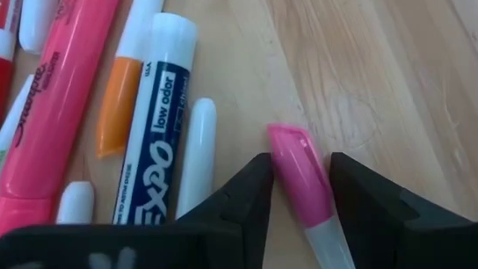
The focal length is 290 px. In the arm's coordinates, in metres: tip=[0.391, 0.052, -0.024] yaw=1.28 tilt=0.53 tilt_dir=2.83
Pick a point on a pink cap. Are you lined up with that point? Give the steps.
Pink cap: pixel (293, 160)
Where the gripper would land: (301, 161)
Error right in the image ≈ -0.004 m
Error up in the image ≈ 0.000 m
Image right, in the arm's axes = (cos(yaw), sin(yaw)) = (cos(1.28), sin(1.28)) = (0.287, 0.958)
Image up, in the arm's axes = (-sin(yaw), cos(yaw)) = (-0.958, 0.287)
Move = error right × image right + error up × image up = -0.004 × (0.287, 0.958) + 0.000 × (-0.958, 0.287) = (-0.001, -0.004) m
New position = tip + move = (0.391, 0.052) + (-0.001, -0.004) = (0.390, 0.048) m
Length of the move = √((-0.001)² + (-0.004)²) = 0.004 m
Lined up (within 0.02 m)? 0.004 < 0.02, so yes
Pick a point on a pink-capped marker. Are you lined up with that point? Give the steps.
Pink-capped marker: pixel (300, 179)
Where the gripper would land: (301, 161)
Error right in the image ≈ -0.001 m
Error up in the image ≈ -0.006 m
Image right, in the arm's axes = (cos(yaw), sin(yaw)) = (cos(1.28), sin(1.28)) = (0.287, 0.958)
Image up, in the arm's axes = (-sin(yaw), cos(yaw)) = (-0.958, 0.287)
Move = error right × image right + error up × image up = -0.001 × (0.287, 0.958) + (-0.006) × (-0.958, 0.287) = (0.005, -0.003) m
New position = tip + move = (0.391, 0.052) + (0.005, -0.003) = (0.396, 0.049) m
Length of the move = √(0.005² + (-0.003)²) = 0.006 m
Lined up (within 0.02 m)? 0.006 < 0.02, so yes
